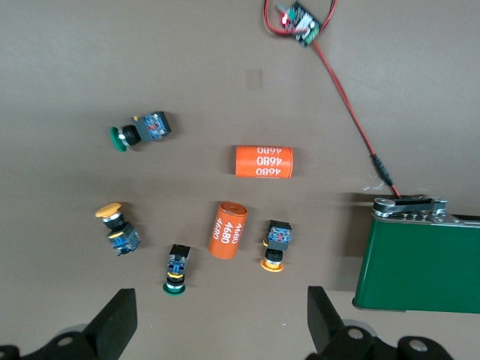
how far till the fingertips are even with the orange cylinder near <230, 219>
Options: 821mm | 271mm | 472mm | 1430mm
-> 271mm
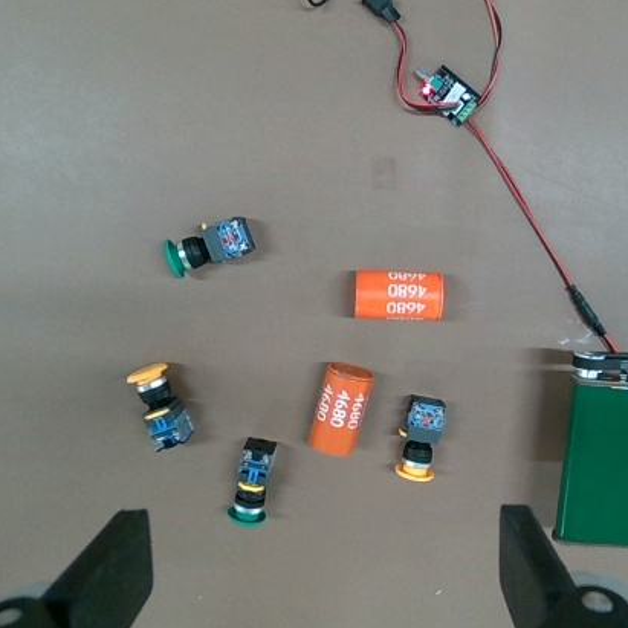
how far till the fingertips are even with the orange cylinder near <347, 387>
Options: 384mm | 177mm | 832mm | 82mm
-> 384mm
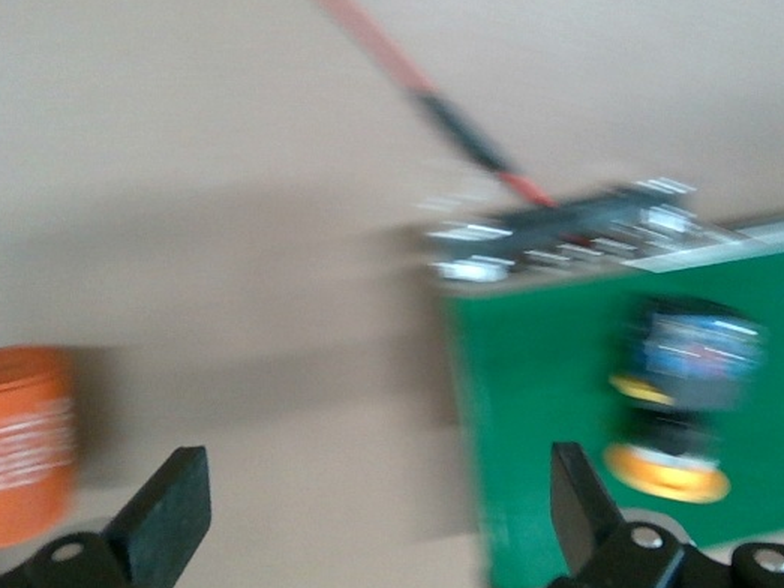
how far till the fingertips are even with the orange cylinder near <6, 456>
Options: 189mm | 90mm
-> 90mm
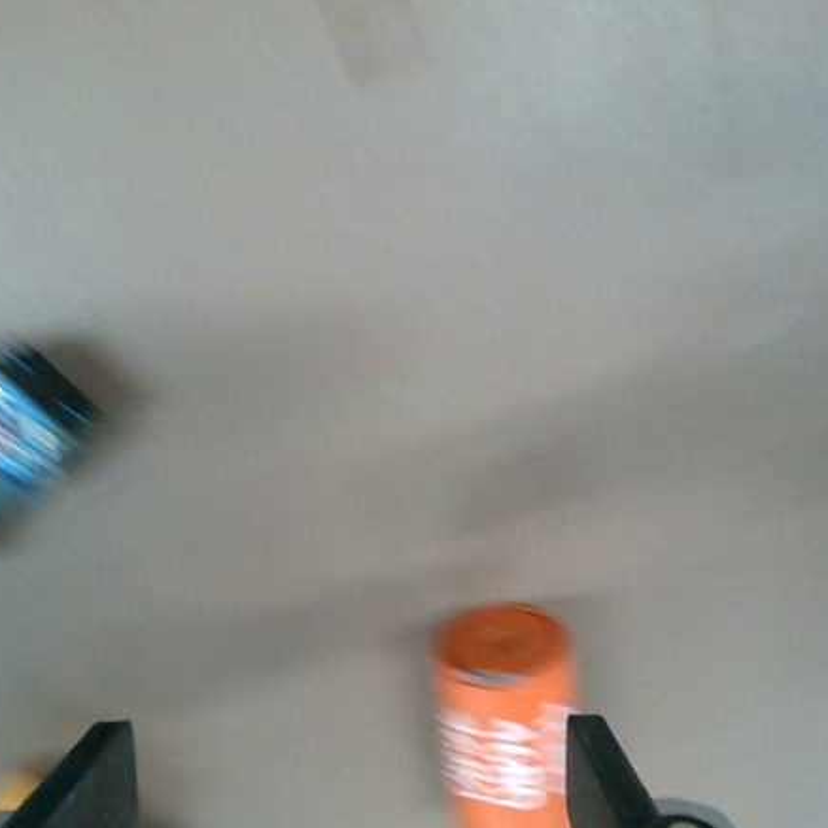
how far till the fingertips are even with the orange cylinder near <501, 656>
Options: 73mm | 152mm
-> 73mm
